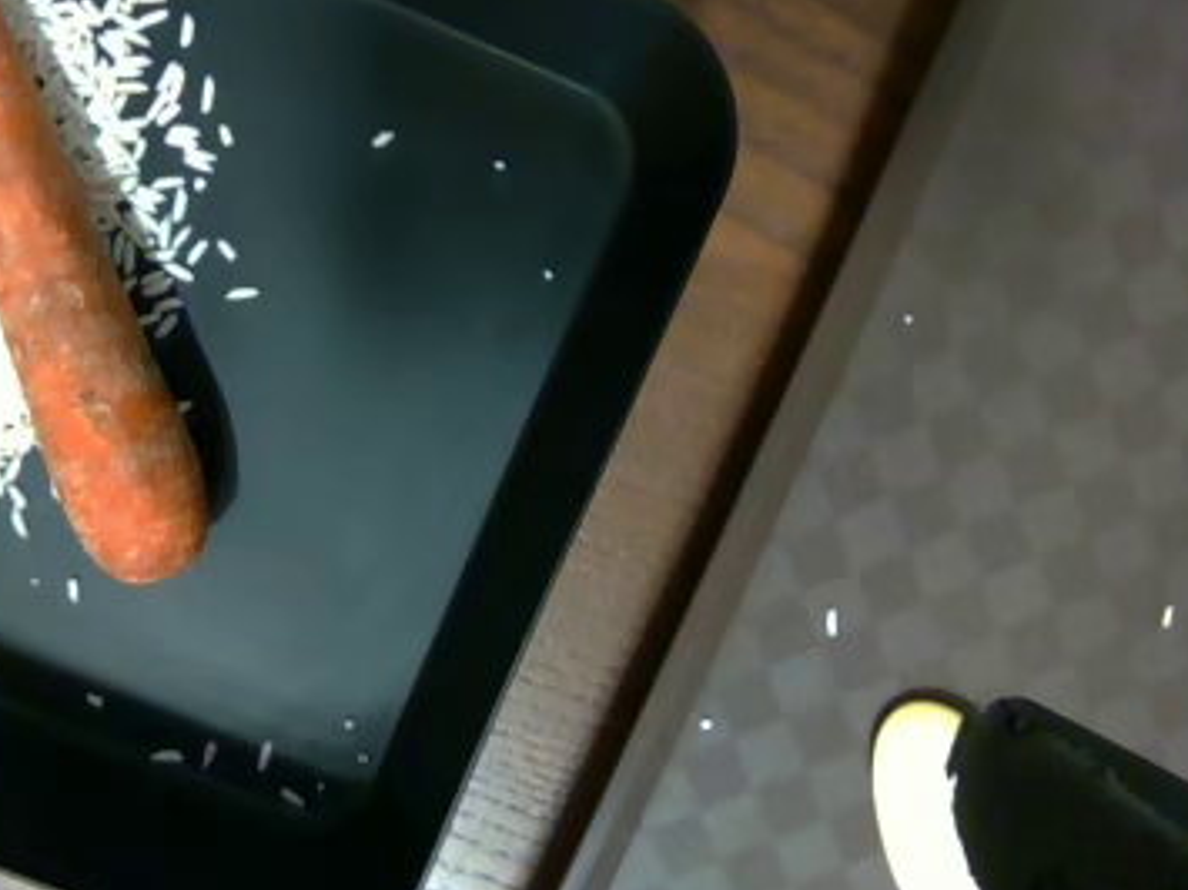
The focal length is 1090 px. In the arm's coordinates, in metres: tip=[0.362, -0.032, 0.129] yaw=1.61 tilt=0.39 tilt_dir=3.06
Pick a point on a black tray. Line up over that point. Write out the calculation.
Black tray: pixel (426, 366)
Going straight down, the gripper lands at: (403, 498)
Error right in the picture ≈ 0.004 m
Error up in the picture ≈ 0.028 m
Picture right, in the arm's axes = (cos(yaw), sin(yaw)) = (cos(1.61), sin(1.61)) = (-0.039, 0.999)
Picture up, in the arm's axes = (-sin(yaw), cos(yaw)) = (-0.999, -0.039)
Move = error right * picture right + error up * picture up = 0.004 * (-0.039, 0.999) + 0.028 * (-0.999, -0.039) = (-0.028, 0.003) m
Target = tip + move = (0.362, -0.032) + (-0.028, 0.003) = (0.334, -0.029) m
Length of the move = sqrt((-0.028)^2 + 0.003^2) = 0.028 m
Lined up to begin with (within 0.02 m)? 0.028 >= 0.02, so no
